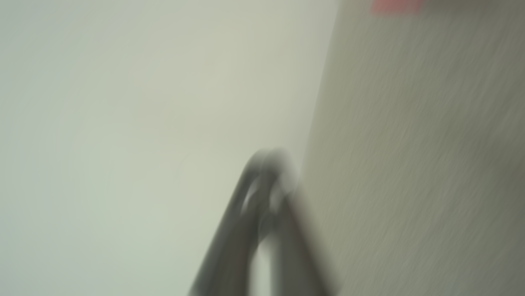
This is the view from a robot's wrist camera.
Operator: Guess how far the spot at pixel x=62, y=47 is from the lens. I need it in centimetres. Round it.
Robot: Approx. 42 cm.
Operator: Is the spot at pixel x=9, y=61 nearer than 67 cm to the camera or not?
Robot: Yes.
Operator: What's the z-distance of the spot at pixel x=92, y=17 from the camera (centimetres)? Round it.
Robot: Approx. 41 cm.
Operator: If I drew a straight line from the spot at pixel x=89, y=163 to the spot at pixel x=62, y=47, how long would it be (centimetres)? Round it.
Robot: Approx. 18 cm.
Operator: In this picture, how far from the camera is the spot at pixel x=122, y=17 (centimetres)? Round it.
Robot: Approx. 42 cm.
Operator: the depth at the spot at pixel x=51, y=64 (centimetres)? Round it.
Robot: Approx. 43 cm.
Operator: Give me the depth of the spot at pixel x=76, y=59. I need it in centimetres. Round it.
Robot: Approx. 43 cm.
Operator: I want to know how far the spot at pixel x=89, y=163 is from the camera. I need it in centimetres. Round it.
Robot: Approx. 49 cm.
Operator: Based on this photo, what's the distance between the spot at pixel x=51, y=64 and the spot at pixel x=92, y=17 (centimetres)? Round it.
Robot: Approx. 9 cm.
